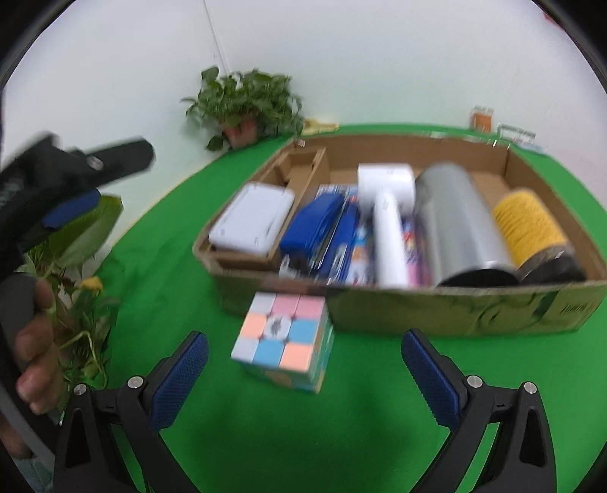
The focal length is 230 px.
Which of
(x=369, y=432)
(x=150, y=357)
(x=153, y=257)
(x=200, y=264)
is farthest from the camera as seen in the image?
(x=153, y=257)

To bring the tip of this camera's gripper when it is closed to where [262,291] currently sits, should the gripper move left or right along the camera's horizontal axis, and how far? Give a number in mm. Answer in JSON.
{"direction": "left", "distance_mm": 33}

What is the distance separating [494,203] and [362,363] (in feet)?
1.03

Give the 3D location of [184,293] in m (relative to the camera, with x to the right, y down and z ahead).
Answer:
(-0.159, 0.040, 0.277)

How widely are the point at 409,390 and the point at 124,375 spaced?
0.31m

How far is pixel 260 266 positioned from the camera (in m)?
0.19

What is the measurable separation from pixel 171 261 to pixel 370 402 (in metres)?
0.35

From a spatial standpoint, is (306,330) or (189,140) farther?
(189,140)

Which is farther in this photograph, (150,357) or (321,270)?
(150,357)

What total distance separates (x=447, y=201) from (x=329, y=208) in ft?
0.35

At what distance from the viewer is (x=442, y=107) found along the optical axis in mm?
629

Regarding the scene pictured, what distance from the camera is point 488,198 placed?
273 millimetres

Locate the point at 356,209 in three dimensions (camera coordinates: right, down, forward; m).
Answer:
(0.054, -0.056, 0.239)

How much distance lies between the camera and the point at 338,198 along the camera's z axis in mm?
208

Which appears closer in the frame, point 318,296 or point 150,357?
point 318,296

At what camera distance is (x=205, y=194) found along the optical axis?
21.10 inches

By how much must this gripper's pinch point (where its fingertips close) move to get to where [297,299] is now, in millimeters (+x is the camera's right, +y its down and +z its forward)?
(-6, -11, 32)

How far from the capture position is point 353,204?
245 mm

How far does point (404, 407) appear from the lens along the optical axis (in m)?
0.14

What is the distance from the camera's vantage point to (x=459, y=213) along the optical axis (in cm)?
15.5

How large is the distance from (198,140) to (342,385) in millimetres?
954

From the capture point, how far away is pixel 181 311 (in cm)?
25.5

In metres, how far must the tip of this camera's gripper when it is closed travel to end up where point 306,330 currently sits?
0.01

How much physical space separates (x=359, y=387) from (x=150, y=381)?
0.483 feet

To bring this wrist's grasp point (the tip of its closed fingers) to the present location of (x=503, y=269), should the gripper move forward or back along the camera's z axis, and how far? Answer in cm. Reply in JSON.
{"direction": "back", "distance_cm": 2.5}

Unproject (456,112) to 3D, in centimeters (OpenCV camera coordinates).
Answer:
(58.3, -57.9, 61.6)

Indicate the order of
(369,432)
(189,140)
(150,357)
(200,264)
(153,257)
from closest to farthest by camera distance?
(369,432) → (150,357) → (200,264) → (153,257) → (189,140)
